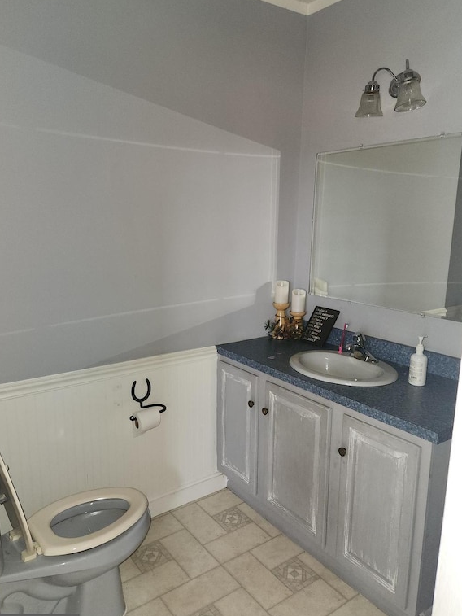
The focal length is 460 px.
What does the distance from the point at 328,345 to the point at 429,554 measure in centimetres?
111

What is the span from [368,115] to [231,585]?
6.99 ft

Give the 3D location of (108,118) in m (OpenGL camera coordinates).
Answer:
(-0.52, 0.80, -1.94)

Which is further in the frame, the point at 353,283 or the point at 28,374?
the point at 353,283

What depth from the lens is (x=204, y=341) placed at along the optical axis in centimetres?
243

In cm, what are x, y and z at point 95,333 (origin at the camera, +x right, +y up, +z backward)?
(-60, -11, -206)

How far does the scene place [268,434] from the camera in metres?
2.23

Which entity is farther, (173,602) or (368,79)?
(368,79)

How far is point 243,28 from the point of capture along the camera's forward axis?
228 centimetres

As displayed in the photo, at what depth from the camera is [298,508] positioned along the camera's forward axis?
211 centimetres

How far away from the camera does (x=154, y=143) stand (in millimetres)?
2084

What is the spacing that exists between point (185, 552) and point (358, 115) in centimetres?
215

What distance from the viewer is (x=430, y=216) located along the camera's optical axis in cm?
203

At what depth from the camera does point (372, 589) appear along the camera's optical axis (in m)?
1.84

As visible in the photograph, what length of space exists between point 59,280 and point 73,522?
0.97 metres

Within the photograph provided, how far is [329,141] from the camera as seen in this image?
7.99ft

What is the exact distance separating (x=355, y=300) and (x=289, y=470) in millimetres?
910

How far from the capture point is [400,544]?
1.67m

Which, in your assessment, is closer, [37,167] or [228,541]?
[37,167]

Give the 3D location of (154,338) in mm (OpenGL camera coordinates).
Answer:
(-373, -146, -2240)

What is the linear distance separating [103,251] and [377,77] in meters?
1.51
